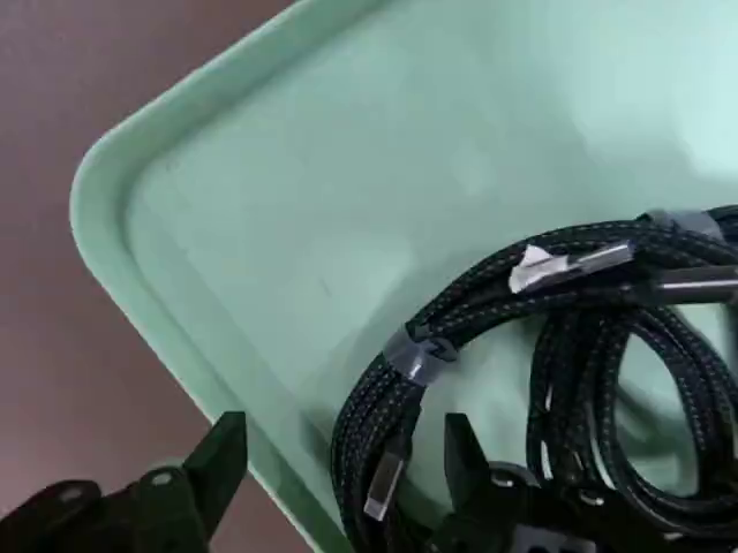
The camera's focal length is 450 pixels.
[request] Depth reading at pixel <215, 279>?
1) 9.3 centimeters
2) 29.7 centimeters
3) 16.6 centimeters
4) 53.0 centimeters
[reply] 3
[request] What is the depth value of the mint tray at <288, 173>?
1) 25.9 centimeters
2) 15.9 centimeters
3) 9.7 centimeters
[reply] 2
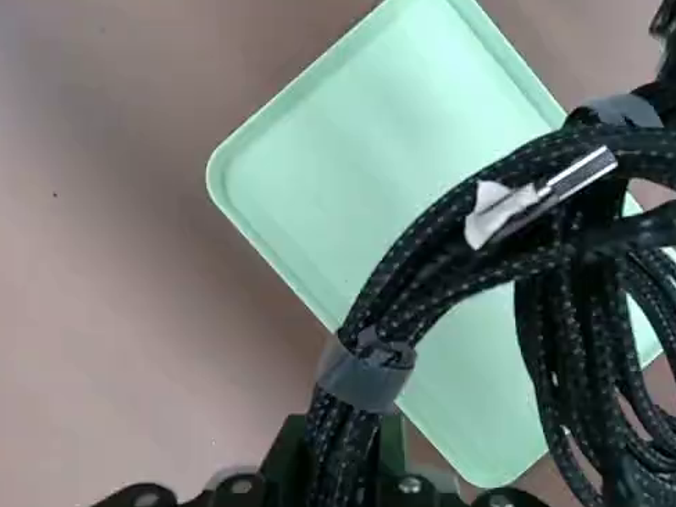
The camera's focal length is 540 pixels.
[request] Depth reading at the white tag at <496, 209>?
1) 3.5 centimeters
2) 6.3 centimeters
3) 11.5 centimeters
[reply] 3
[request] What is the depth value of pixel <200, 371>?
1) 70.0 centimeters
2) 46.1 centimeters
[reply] 2
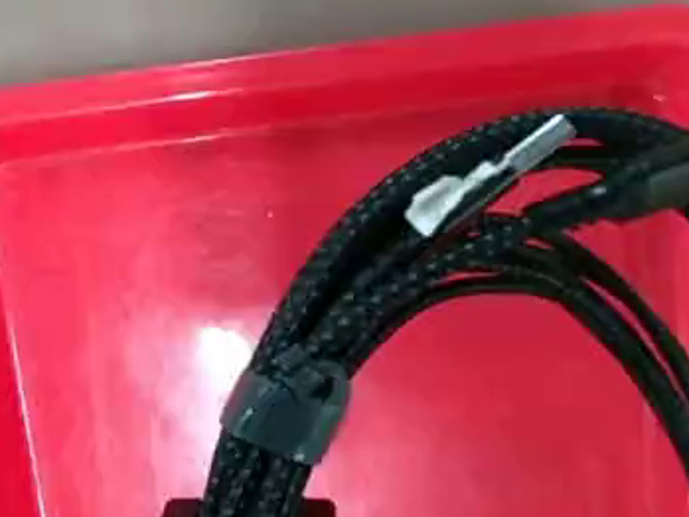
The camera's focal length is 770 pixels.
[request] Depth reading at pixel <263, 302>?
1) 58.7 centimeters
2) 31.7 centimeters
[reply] 2
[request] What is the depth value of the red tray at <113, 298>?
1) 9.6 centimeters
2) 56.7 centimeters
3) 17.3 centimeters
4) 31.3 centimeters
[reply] 4
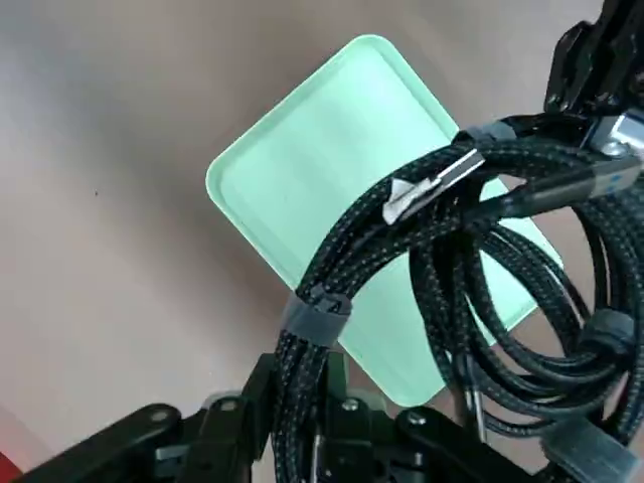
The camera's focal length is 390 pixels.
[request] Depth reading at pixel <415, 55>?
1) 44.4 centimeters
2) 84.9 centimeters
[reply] 1
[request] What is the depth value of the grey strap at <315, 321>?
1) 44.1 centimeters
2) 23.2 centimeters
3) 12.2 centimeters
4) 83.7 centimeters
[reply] 3
